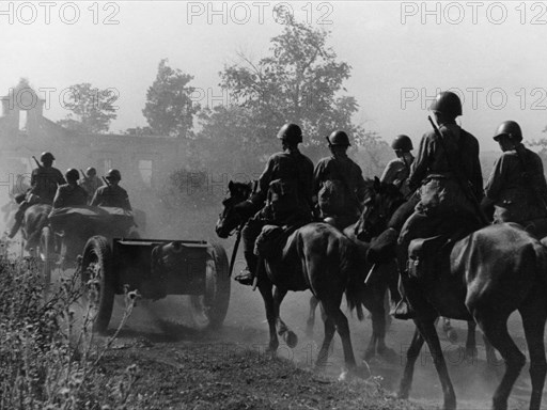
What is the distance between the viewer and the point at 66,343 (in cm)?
445

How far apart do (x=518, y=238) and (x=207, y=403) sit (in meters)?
3.14

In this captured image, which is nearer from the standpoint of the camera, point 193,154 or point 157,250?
point 157,250

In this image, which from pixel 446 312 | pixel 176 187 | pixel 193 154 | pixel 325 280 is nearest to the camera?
pixel 446 312

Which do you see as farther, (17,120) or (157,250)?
(17,120)

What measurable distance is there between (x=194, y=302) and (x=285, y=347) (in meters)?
2.50

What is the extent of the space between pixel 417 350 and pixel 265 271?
272 centimetres

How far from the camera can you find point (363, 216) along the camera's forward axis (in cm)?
830

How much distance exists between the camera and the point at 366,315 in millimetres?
14341

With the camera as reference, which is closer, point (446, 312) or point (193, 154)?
point (446, 312)

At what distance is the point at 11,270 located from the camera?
776 cm

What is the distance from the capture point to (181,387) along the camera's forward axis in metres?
6.60

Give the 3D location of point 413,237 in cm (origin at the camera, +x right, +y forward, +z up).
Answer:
(145, 748, -34)

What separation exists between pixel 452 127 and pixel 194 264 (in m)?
4.97

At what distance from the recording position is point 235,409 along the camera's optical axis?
19.8 ft

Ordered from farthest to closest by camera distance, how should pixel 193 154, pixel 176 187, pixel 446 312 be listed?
pixel 193 154 → pixel 176 187 → pixel 446 312

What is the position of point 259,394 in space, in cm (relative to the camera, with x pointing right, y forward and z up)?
(-14, 685, -178)

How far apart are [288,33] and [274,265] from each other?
2730 cm

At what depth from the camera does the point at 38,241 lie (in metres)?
15.0

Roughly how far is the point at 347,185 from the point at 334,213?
1.57ft

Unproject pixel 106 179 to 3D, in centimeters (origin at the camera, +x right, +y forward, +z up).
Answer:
(-346, 1518, 52)

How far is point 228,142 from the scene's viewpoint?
128ft

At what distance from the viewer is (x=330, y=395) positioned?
702 centimetres
